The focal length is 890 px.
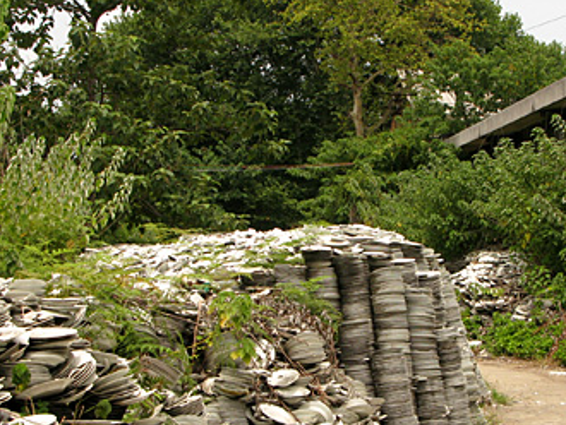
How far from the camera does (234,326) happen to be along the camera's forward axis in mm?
6236

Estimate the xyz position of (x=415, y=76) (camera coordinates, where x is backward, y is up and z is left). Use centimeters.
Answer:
(-3312, 508, -496)

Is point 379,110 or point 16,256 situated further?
point 379,110

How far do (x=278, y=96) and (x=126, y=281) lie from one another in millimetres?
28110

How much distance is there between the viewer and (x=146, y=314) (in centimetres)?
610

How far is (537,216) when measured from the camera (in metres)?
16.2

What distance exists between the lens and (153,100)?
14.9m

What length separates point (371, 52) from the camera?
3211 centimetres

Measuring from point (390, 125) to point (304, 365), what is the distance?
93.8 ft

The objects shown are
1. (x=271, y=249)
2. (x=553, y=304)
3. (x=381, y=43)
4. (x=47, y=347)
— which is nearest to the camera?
(x=47, y=347)

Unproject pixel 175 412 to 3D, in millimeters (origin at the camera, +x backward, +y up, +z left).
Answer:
(-5394, -1215, 651)

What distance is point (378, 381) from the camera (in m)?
7.34

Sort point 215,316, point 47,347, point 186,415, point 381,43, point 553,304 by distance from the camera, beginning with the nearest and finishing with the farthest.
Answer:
1. point 47,347
2. point 186,415
3. point 215,316
4. point 553,304
5. point 381,43

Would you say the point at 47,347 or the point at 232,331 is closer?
the point at 47,347

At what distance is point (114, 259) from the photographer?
7857mm

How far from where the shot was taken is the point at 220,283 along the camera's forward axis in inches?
270

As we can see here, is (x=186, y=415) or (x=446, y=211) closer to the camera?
(x=186, y=415)

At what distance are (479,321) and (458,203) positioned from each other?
3.33 meters

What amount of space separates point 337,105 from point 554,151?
18.4 m

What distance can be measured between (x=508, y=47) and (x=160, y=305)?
27.6m

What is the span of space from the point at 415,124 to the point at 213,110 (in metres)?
14.6

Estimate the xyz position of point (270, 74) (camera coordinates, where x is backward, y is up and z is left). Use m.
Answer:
(-34.25, 5.23, 0.46)

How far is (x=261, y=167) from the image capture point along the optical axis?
95.4 ft
